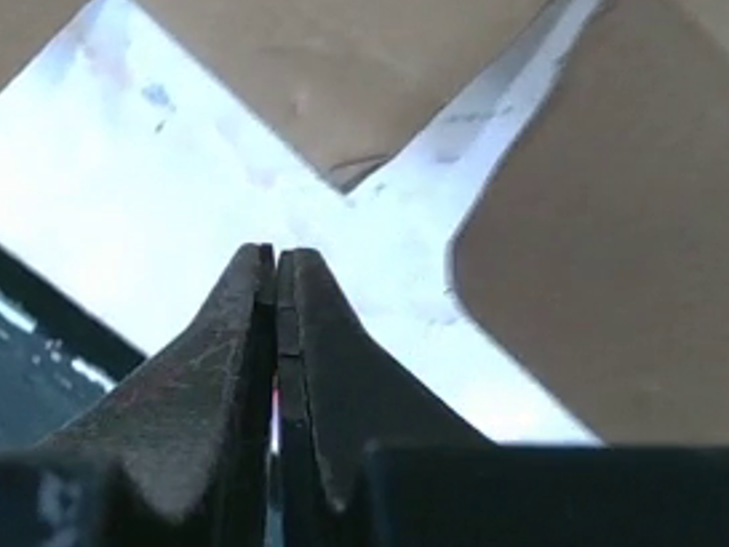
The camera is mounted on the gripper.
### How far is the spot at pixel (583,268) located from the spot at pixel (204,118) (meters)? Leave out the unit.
0.082

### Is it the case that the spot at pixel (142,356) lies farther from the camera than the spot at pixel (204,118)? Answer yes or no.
yes

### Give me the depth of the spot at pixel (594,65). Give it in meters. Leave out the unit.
0.171

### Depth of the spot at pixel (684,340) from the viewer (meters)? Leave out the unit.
0.178

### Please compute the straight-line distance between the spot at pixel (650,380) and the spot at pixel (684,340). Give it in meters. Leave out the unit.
0.010

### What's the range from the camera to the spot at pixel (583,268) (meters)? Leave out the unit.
0.168

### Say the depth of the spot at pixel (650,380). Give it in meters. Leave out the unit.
0.175

